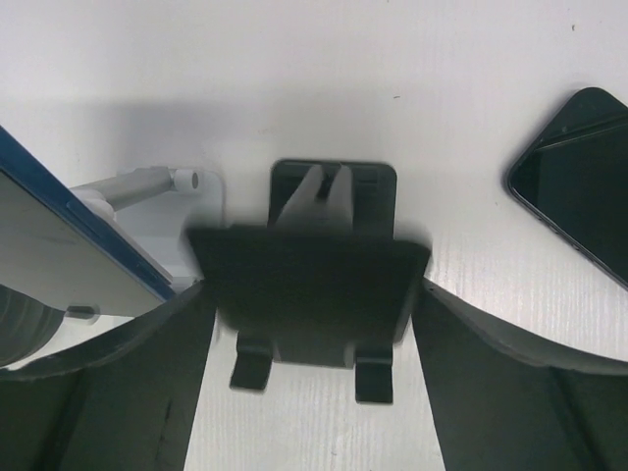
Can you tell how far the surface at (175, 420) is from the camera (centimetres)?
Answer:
10.5 cm
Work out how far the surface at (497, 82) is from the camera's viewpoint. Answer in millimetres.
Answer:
214 mm
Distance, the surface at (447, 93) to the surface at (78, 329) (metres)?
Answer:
0.269 m
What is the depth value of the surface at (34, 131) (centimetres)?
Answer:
24.1 cm
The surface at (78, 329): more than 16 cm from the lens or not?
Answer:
Yes
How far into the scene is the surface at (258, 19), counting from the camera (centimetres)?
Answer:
22.5 cm
